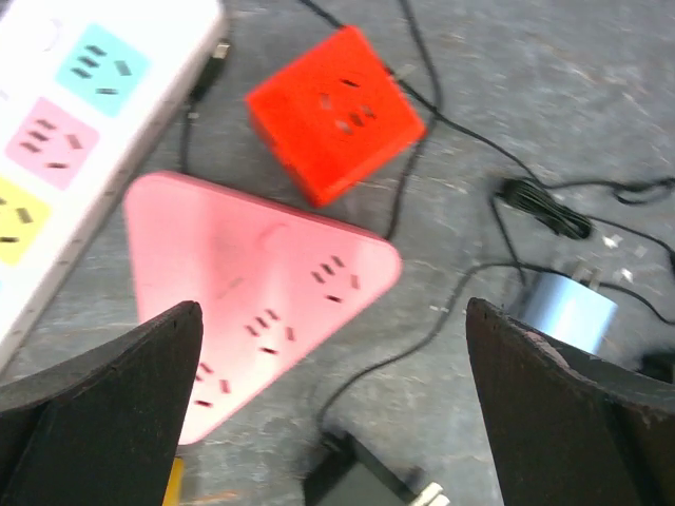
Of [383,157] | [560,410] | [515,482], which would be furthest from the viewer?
[383,157]

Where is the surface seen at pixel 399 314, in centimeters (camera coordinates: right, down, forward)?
(3.6, 3.7, 27.1)

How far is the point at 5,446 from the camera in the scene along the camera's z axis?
0.200 feet

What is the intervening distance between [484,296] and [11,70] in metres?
0.272

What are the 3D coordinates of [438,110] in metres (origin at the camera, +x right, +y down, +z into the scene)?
(0.059, -0.084, 0.267)

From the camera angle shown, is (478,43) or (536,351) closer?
(536,351)

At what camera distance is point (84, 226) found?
22.3cm

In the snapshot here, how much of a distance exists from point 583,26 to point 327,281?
0.738ft

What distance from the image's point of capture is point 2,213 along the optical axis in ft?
0.688

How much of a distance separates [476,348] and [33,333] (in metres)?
0.230

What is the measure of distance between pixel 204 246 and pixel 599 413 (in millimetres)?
173

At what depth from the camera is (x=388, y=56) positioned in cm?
26.1

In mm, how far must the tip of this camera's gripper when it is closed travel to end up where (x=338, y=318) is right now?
84

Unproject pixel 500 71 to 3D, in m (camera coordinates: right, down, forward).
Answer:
(0.097, -0.109, 0.272)

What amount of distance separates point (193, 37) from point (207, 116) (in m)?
0.043

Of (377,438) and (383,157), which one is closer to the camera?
(383,157)

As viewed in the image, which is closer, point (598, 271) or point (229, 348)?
point (229, 348)

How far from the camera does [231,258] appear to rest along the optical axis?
212 millimetres

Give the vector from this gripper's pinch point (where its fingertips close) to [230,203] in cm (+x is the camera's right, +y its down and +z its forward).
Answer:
(-4.7, -4.2, 6.0)

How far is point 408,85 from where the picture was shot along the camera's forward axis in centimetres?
26.4

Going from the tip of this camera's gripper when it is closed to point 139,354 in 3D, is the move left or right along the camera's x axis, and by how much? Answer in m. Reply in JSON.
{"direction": "left", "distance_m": 0.043}

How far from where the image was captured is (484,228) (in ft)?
0.903

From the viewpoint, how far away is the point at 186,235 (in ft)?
0.677

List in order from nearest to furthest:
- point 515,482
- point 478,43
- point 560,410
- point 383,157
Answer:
point 560,410 → point 515,482 → point 383,157 → point 478,43

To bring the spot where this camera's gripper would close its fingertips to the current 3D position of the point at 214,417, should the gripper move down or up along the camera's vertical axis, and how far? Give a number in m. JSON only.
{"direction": "down", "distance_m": 0.063}

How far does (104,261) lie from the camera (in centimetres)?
24.5

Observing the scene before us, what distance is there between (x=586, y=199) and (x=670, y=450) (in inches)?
10.21
